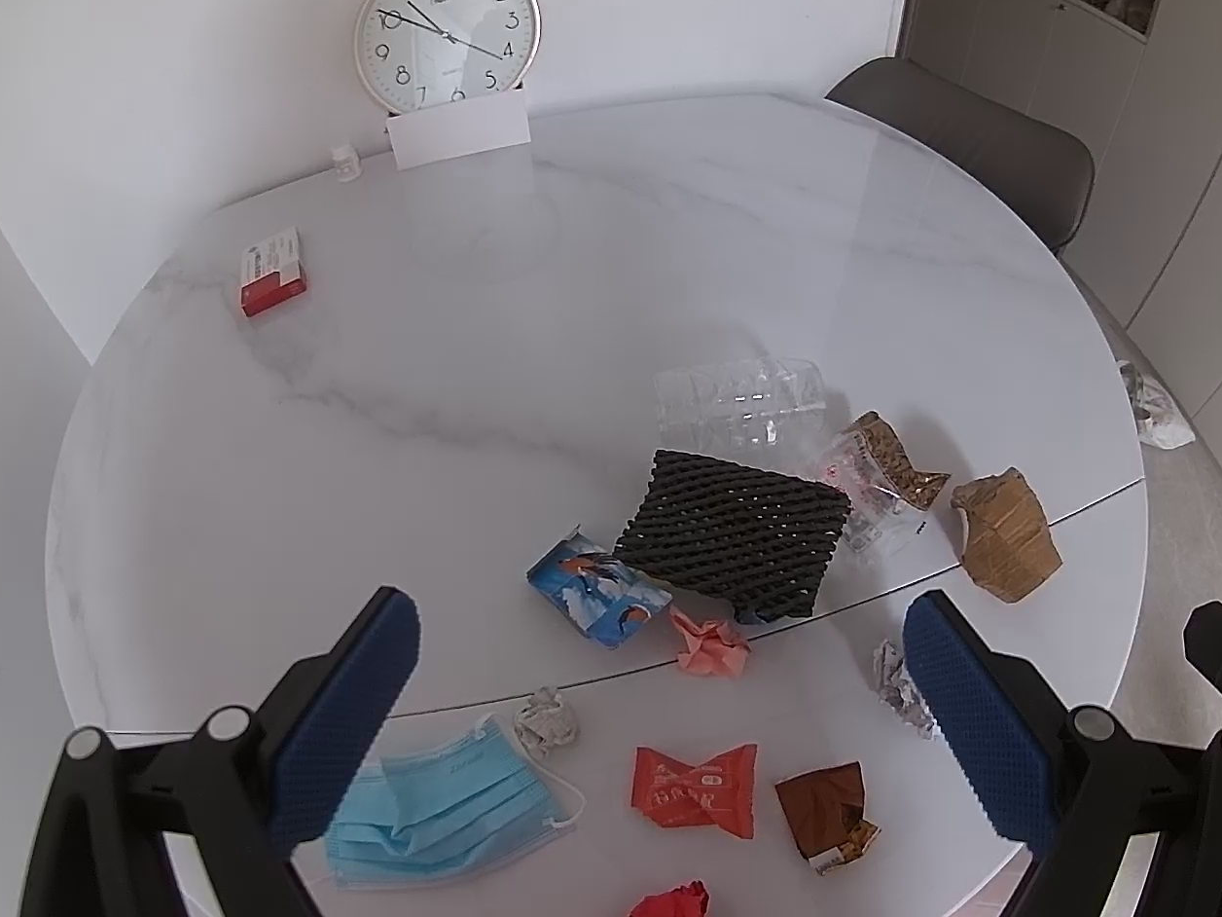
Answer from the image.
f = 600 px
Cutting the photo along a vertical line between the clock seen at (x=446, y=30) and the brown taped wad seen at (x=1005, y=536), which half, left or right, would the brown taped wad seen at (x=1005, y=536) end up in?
right
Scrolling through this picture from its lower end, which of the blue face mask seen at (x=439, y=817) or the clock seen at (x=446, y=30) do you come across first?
the blue face mask
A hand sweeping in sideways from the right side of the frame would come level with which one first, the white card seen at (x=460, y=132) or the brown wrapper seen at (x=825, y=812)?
the brown wrapper
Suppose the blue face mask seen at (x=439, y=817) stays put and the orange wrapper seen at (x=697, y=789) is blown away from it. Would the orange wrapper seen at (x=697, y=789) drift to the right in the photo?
yes
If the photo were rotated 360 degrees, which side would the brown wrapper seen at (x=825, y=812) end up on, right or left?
right
